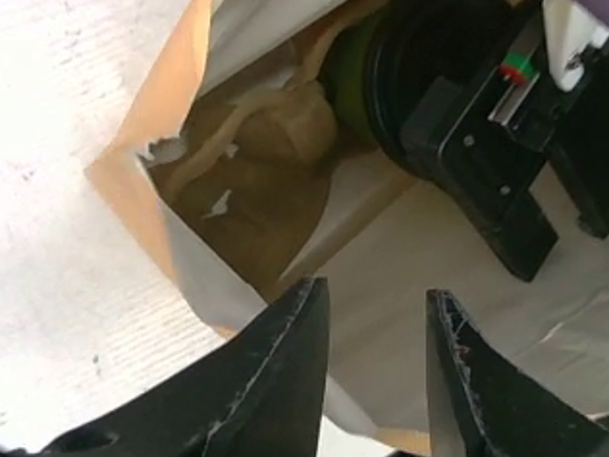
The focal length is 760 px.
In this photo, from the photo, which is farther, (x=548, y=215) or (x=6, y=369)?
(x=6, y=369)

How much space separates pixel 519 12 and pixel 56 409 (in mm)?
316

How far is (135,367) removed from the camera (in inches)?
16.50

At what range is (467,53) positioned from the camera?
31.5cm

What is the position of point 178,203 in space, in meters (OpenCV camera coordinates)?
(-0.061, -0.012, 0.382)

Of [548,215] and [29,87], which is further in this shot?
[29,87]

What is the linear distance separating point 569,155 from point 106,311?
0.273 meters

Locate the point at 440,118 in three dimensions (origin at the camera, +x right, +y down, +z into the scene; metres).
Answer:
(0.038, -0.030, 0.206)

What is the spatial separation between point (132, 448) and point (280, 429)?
1.28 inches

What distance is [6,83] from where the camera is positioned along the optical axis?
388 mm

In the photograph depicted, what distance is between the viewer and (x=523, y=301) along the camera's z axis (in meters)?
0.261

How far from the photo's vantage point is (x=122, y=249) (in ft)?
1.349

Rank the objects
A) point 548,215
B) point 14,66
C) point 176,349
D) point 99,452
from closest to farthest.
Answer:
1. point 99,452
2. point 548,215
3. point 14,66
4. point 176,349

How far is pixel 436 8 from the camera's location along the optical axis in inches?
12.39

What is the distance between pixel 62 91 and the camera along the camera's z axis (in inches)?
15.59

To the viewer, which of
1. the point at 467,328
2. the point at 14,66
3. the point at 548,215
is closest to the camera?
the point at 467,328

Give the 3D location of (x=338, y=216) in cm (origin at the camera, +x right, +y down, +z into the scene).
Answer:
(1.9, -0.6, 40.0)

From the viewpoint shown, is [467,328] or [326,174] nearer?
[467,328]

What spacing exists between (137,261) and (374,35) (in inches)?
7.02

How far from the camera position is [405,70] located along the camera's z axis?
31.6cm

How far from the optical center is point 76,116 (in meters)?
0.399

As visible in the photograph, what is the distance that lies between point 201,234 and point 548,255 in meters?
0.186
